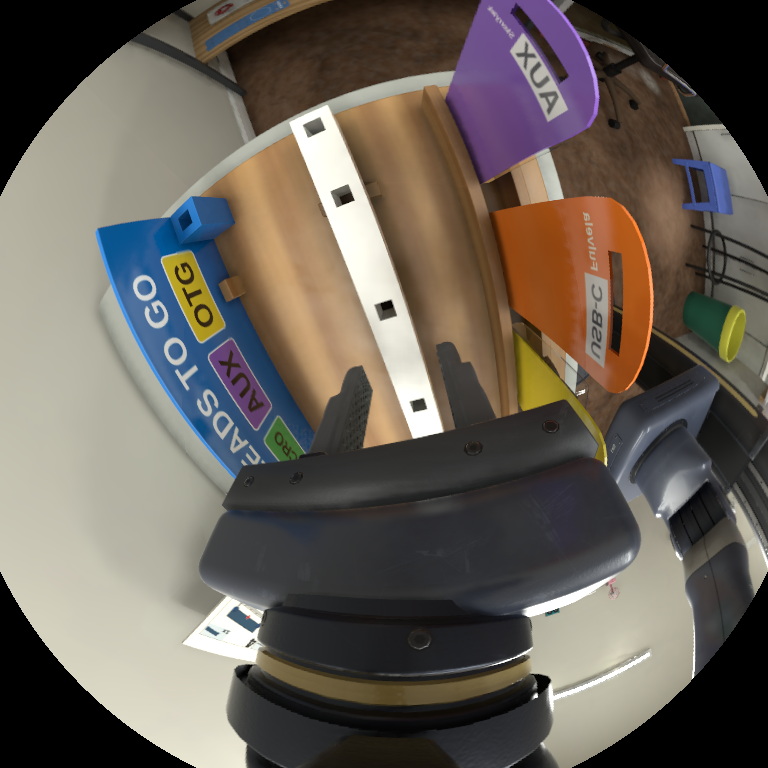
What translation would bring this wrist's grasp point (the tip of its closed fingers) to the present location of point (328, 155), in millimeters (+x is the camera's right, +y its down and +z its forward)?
(-42, -115, -57)

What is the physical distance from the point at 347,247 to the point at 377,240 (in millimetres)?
17

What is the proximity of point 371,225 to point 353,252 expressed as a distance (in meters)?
0.018

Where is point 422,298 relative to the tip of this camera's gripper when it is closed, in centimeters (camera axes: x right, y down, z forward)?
(1.5, -5.0, 1.5)

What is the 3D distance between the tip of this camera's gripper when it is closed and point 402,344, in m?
0.015

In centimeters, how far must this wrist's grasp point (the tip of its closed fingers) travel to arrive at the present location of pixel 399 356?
1.1

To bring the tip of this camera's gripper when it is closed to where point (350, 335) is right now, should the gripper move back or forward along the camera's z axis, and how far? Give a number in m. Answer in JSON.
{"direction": "forward", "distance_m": 0.033}

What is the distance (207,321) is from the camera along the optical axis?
0.455 feet

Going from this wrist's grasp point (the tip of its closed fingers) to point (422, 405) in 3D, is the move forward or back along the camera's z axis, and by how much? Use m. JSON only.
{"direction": "forward", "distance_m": 0.034}

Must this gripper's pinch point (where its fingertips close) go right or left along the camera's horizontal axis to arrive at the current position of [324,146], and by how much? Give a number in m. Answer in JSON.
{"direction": "left", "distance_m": 0.044}

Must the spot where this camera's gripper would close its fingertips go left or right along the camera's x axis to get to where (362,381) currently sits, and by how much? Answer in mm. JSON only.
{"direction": "left", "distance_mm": 24}

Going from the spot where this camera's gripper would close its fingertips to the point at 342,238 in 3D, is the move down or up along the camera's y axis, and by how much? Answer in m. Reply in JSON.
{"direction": "up", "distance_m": 0.071}

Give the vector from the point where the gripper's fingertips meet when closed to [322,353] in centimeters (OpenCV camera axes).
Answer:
(-6.0, -1.5, 4.3)

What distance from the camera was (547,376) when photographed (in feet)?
0.374

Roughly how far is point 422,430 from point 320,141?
20.7 centimetres

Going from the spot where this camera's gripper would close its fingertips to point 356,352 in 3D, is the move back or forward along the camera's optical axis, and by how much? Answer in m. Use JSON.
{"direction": "forward", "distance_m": 0.041}

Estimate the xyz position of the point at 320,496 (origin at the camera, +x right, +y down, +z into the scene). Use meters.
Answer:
(-0.016, 0.029, 0.061)

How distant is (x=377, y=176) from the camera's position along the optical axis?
127 mm

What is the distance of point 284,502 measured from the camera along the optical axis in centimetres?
6.3

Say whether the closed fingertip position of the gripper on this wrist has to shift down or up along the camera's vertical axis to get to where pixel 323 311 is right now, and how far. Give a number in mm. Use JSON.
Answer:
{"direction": "up", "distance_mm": 44}
